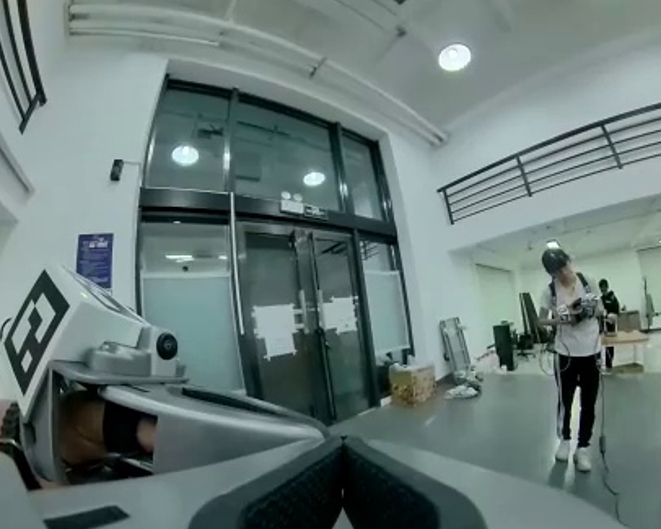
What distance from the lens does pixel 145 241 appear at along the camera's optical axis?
2.156 metres

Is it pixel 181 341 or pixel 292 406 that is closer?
pixel 181 341

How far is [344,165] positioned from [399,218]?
4.145 ft

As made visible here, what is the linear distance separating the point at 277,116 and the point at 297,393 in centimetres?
386.7

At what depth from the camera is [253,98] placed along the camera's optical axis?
3.364m

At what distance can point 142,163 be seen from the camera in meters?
2.161

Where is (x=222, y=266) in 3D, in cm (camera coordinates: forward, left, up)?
(251.3, 113.9, 0.8)

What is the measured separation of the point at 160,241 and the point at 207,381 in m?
1.464

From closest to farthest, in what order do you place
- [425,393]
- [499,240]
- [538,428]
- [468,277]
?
[538,428], [425,393], [499,240], [468,277]

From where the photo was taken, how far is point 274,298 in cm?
267.1

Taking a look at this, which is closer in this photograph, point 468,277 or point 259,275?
point 259,275

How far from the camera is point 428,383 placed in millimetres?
3082

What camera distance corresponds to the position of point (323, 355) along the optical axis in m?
2.782

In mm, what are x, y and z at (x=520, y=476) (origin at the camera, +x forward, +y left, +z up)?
(1031, -1345, -1413)

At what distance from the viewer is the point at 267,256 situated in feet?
9.118

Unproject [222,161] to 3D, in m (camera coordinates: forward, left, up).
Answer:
(2.871, 1.301, 1.276)

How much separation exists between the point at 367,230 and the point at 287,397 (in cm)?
258.5

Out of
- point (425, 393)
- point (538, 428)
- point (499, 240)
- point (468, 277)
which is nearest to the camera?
point (538, 428)

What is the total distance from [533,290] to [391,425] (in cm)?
757.8

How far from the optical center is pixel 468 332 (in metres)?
4.342

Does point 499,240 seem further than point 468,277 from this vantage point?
No

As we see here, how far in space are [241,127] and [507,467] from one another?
4635mm

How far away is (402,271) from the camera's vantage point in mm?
4021
